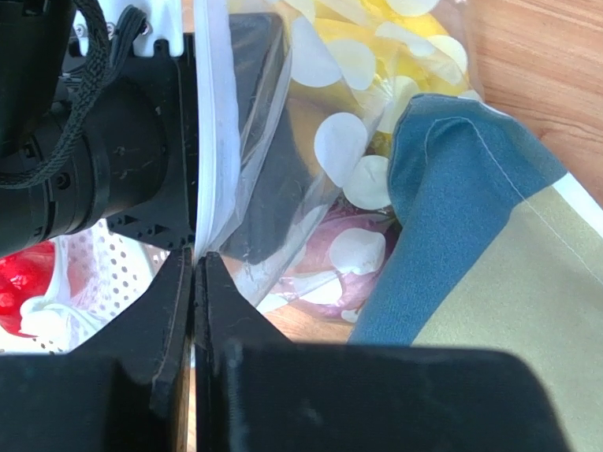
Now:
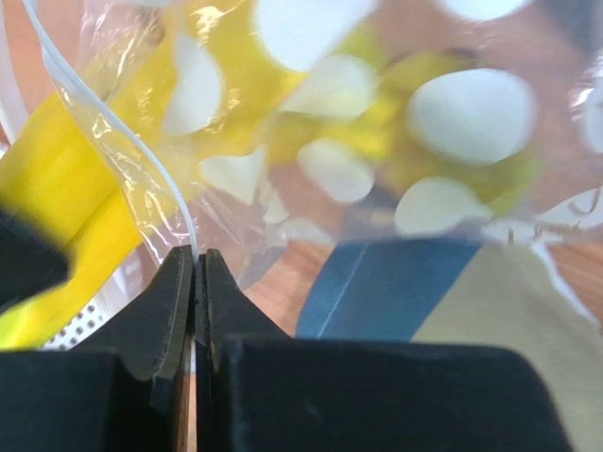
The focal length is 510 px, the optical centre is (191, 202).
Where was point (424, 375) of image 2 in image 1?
on the gripper
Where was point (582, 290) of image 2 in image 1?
out of view
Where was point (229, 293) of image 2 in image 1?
on the gripper
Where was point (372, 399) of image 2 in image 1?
on the gripper
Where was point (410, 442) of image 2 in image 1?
on the gripper
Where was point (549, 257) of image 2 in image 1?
out of view
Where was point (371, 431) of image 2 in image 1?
on the gripper
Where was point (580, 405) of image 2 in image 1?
out of view
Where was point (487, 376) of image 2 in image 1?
on the gripper
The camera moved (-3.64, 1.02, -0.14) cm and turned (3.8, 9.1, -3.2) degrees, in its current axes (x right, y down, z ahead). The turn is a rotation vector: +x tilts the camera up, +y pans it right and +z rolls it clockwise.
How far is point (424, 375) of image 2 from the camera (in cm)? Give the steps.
Same point in image 1: it moves with the camera, so can't triangulate
Depth by eye ≈ 3.3 cm
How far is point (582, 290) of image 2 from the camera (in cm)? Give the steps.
Same point in image 1: out of view, so can't triangulate
Depth by eye ≈ 29.6 cm
